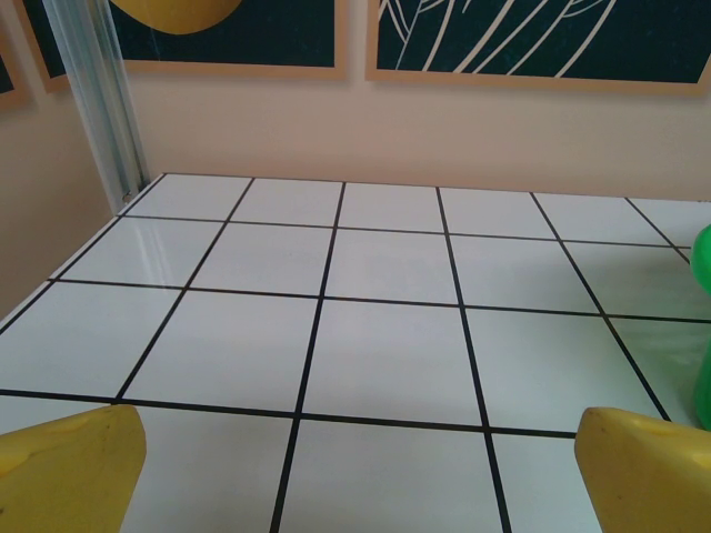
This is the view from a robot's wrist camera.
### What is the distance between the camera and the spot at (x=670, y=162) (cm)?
Around 45.1 centimeters.

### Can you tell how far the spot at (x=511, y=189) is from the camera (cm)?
Somewhere near 47.8 centimeters.

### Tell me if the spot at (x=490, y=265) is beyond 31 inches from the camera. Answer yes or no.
No

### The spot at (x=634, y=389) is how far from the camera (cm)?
The depth is 25.1 centimeters.

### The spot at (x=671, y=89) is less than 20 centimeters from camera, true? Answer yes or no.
No

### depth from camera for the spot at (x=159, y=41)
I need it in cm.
42.7 centimeters or so.

